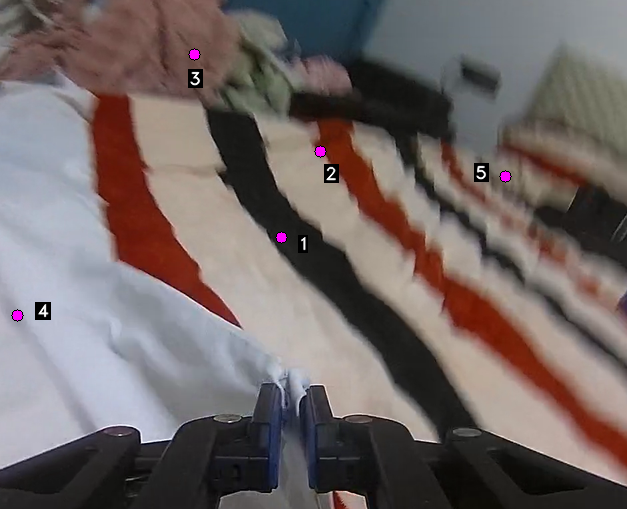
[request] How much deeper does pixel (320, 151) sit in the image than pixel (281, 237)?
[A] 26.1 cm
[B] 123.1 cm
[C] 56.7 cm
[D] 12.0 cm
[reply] [A] 26.1 cm
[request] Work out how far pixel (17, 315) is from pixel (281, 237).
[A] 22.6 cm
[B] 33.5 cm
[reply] [B] 33.5 cm
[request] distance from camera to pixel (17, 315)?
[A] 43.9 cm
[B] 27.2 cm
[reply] [B] 27.2 cm
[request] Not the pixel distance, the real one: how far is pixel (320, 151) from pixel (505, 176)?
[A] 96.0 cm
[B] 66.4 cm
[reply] [B] 66.4 cm
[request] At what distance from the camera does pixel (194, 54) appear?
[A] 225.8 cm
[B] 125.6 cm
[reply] [B] 125.6 cm
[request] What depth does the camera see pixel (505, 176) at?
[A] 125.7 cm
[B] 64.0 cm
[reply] [A] 125.7 cm
